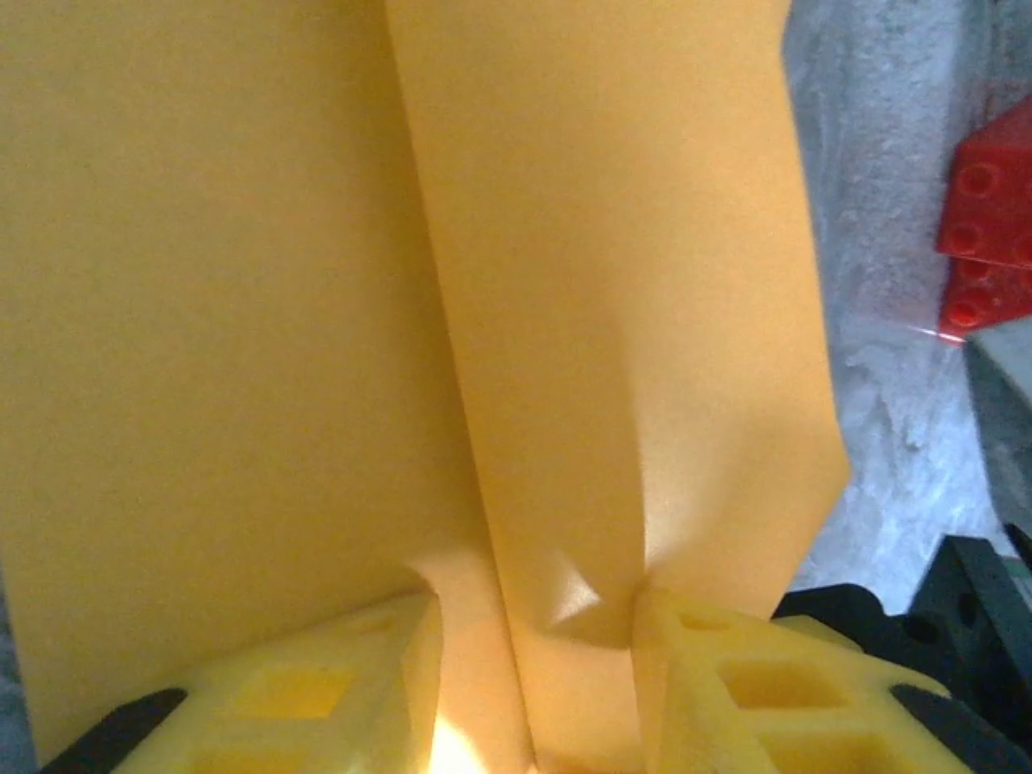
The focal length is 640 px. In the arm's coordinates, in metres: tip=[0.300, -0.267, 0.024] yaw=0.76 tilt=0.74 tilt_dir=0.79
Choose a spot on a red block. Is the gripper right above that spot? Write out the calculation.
Red block: pixel (987, 216)
Going straight down, the gripper lands at: (532, 625)
Offset right in the picture ≈ 0.162 m
Offset up in the picture ≈ 0.042 m
Picture right, in the arm's axes = (cos(yaw), sin(yaw)) = (cos(0.76), sin(0.76)) = (0.725, 0.689)
Picture up, in the arm's axes = (-sin(yaw), cos(yaw)) = (-0.689, 0.725)
Move = offset right * picture right + offset up * picture up = 0.162 * (0.725, 0.689) + 0.042 * (-0.689, 0.725) = (0.089, 0.142) m
Goal = tip + move = (0.300, -0.267) + (0.089, 0.142) = (0.389, -0.125) m
Length of the move = sqrt(0.089^2 + 0.142^2) = 0.168 m
Lined up (within 0.02 m)? 0.168 >= 0.02, so no
